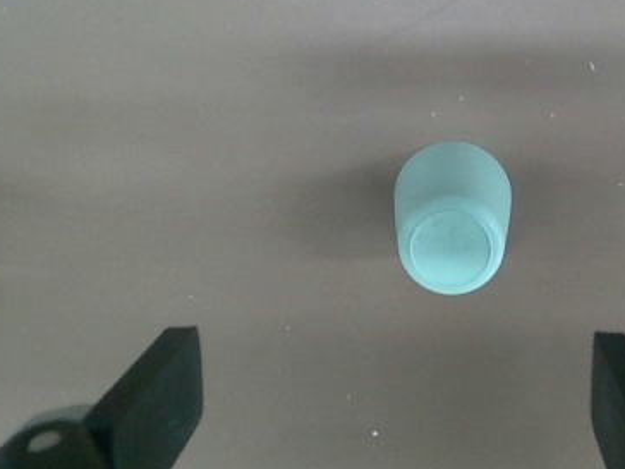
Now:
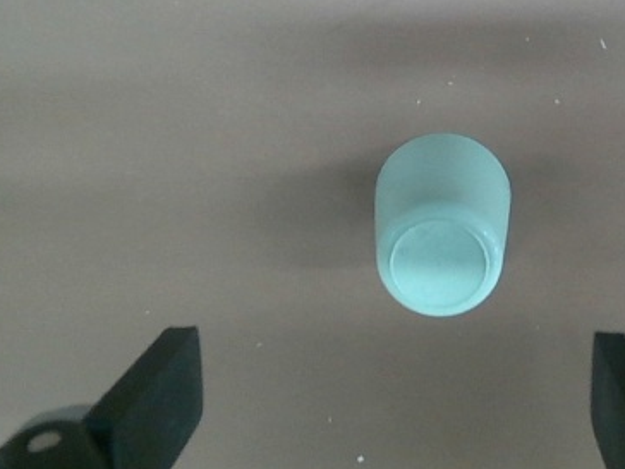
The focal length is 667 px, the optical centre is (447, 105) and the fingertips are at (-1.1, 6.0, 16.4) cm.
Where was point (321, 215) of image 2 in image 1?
[345, 213]
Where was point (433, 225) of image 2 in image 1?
[446, 215]
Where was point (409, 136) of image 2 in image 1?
[424, 144]
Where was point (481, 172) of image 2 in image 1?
[487, 173]
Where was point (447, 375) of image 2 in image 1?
[453, 359]
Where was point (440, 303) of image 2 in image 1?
[451, 282]
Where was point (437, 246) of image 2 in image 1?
[450, 234]
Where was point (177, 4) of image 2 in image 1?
[227, 28]
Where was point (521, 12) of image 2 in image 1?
[522, 38]
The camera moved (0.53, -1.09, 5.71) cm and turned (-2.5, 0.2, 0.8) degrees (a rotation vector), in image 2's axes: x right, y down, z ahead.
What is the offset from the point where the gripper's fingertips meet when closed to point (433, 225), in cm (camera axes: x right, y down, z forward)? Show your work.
Same point in image 1: (446, 215)
Lens distortion: small
Without the rotation = (446, 215) rotated by (2.5, -0.2, -0.8) degrees = (445, 185)
Shift in y = 185 - 225 = -40 px
Pixels from centre = 185 - 105 = 80 px
Depth = (focal length · move down - pixels from centre · move ahead) / shift = (667 · (-1.09) - 80 · 5.71) / (-40) = (-727.03 - 456.8) / (-40) = -1183.83 / (-40) = 29.6 cm
Right of the camera = (x - centre x) · depth / focal length = (433 - 447) · 29.6 / 667 = -0.6 cm
Down from the camera = (y - centre y) · depth / focal length = (225 - 105) · 29.6 / 667 = 5.3 cm
From the fingertips = (right, down, depth) - fingertips = (-0.6, 5.3, 29.6) - (-1.1, 6.0, 16.4) = (0.5, -0.7, 13.2) cm
Between the fingers? no
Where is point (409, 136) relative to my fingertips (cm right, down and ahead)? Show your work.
Same point in image 1: (424, 144)
Lens distortion: small
Without the rotation = (424, 144) rotated by (2.5, -0.2, -0.8) degrees = (422, 115)
Shift in y = 115 - 136 = -21 px
Pixels from centre = 115 - 105 = 10 px
Depth = (focal length · move down - pixels from centre · move ahead) / shift = (667 · (-1.09) - 10 · 5.71) / (-21) = (-727.03 - 57.1) / (-21) = -784.13 / (-21) = 37.3 cm
Right of the camera = (x - centre x) · depth / focal length = (409 - 447) · 37.3 / 667 = -2.1 cm
Down from the camera = (y - centre y) · depth / focal length = (136 - 105) · 37.3 / 667 = 1.7 cm
From the fingertips = (right, down, depth) - fingertips = (-2.1, 1.7, 37.3) - (-1.1, 6.0, 16.4) = (-1.0, -4.3, 20.9) cm
Between the fingers? no
